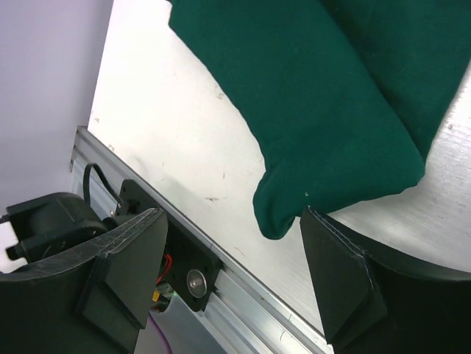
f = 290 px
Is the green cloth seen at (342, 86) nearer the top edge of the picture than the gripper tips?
yes
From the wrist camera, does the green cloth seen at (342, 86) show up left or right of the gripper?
right
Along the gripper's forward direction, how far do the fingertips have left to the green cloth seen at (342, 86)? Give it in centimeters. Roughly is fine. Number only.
8
